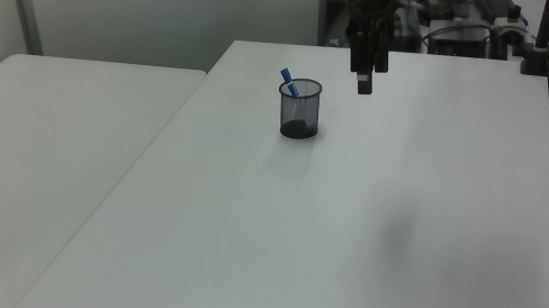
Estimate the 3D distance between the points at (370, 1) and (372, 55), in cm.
8.0
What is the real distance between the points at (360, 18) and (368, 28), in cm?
1.9
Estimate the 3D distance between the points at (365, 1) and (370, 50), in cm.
7.9
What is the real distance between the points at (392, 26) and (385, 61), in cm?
5.6
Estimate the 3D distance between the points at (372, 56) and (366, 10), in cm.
7.0
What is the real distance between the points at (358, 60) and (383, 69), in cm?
10.4
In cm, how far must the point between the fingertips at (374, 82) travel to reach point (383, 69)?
4.4
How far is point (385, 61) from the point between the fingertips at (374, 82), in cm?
4.8
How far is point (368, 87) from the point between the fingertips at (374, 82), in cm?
5.4
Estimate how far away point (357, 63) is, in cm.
105.9
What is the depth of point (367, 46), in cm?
101.9
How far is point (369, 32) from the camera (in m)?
1.03
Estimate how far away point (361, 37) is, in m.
1.02
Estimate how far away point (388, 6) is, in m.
1.02
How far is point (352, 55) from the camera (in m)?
1.03
